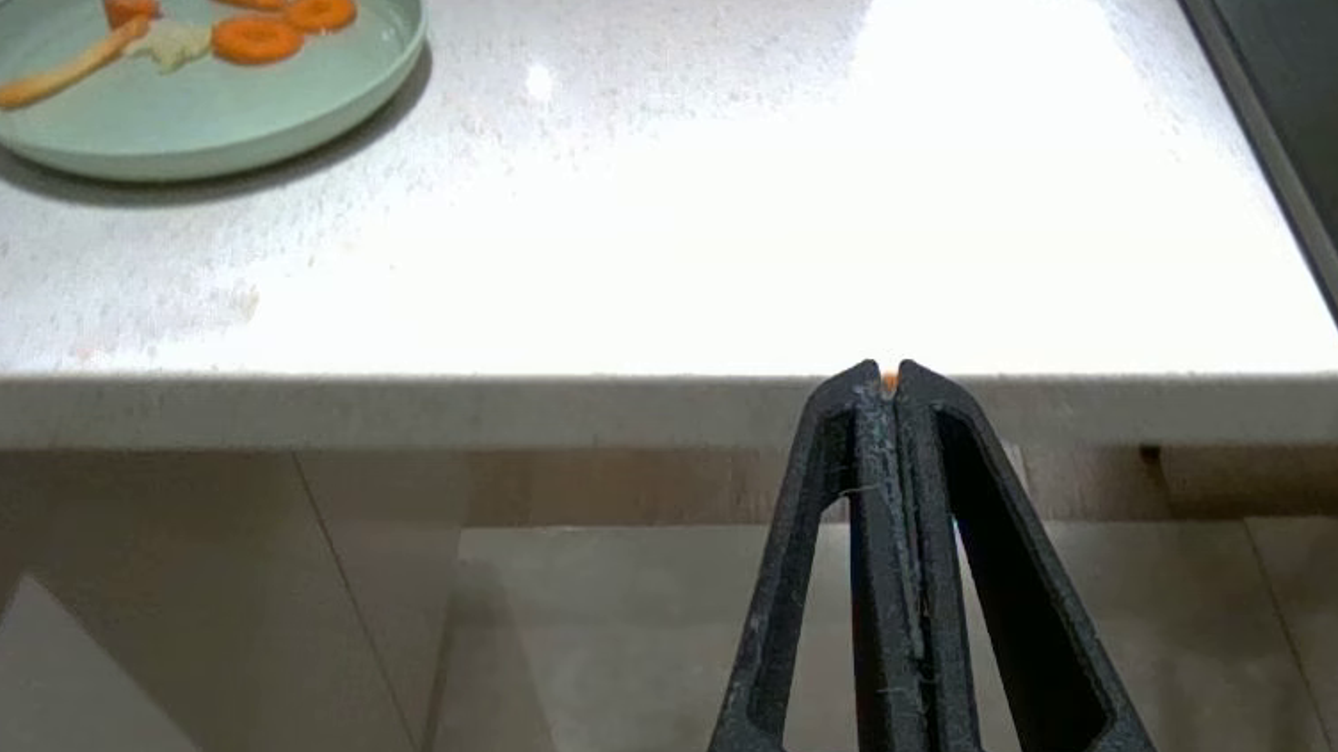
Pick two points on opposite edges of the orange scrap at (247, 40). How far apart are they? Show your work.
True span ≈ 3.9 cm
Edges: (212, 40), (303, 40)
Span in pixels = 303 - 212 = 91 px
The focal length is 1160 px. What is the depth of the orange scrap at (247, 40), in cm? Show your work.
Distance = focal length · true span / span in pixels = 1160 · 3.9 / 91 = 49.7 cm
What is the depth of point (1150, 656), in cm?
135.8
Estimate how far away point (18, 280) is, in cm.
43.2
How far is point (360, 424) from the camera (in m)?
0.42
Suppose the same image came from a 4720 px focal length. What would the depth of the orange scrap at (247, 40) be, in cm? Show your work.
Distance = focal length · true span / span in pixels = 4720 · 3.9 / 91 = 202.3 cm
